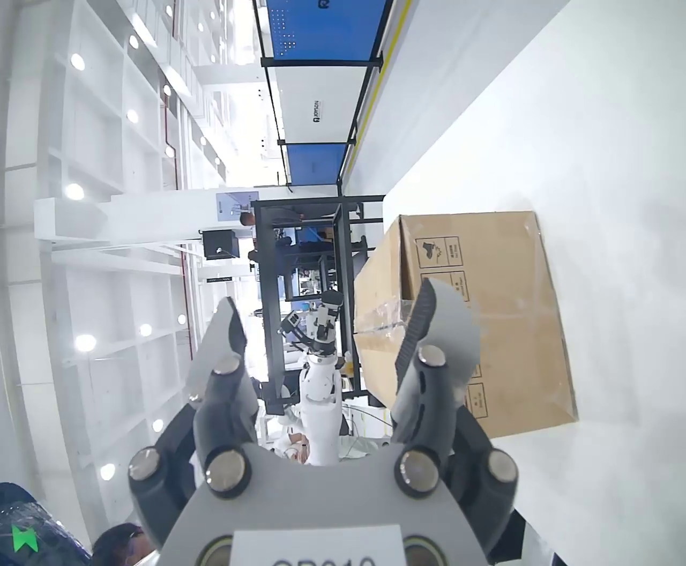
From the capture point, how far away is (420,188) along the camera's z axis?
1.913 ft

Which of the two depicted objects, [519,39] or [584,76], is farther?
[519,39]

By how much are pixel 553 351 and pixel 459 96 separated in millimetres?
1659

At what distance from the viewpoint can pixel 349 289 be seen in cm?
101.0

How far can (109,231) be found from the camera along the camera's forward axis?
3384 mm

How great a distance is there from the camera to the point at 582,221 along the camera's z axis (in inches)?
9.07

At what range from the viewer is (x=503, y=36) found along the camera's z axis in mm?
1038

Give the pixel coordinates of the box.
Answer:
(483, 321)

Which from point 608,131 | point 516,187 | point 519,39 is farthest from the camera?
point 519,39

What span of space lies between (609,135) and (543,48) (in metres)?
0.13

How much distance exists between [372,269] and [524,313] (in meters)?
0.21

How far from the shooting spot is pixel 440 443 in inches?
2.57

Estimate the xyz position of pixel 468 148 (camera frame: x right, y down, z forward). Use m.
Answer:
(0.201, -0.199, 0.394)

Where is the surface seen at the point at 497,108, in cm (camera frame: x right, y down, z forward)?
(20.5, -21.8, 32.1)

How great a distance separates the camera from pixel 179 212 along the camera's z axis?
3.48 m

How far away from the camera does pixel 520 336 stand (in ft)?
0.86

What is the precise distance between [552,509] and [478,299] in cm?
27.4

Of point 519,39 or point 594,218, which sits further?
point 519,39
